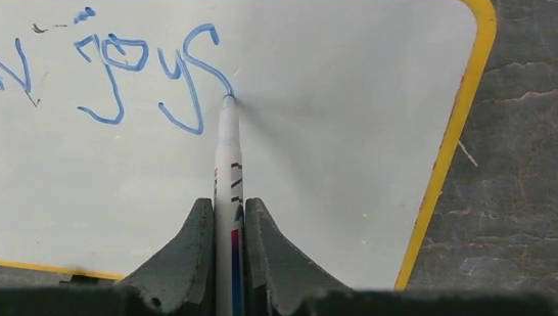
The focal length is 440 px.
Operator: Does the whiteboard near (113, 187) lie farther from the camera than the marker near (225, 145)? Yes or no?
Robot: yes
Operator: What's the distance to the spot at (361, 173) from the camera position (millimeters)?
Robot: 201 mm
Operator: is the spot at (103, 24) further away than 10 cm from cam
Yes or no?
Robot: yes
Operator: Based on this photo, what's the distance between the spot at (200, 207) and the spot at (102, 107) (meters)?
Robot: 0.086 m
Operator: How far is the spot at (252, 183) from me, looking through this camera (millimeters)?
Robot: 212 mm
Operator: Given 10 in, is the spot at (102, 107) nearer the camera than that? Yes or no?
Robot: yes
